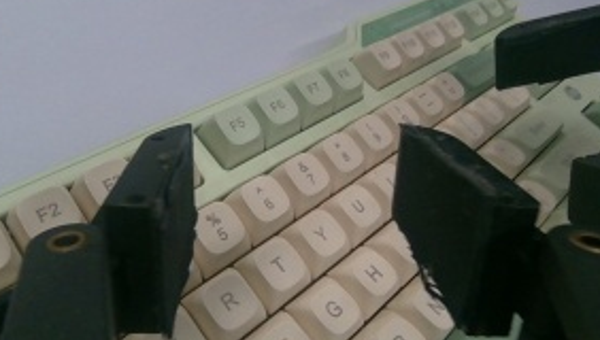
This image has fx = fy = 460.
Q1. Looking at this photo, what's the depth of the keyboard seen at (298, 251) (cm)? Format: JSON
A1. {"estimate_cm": 14.1}

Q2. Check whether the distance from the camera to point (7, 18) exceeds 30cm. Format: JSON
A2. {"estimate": false}

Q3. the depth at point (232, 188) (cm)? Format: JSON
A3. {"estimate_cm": 14.9}

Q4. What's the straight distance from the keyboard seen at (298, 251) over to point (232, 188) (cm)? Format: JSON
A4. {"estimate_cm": 2.9}

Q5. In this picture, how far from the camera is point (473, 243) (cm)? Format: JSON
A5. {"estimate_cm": 7.8}

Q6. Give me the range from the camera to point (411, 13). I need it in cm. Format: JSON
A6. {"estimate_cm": 25.1}

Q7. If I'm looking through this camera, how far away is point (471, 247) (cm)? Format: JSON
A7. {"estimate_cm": 7.9}

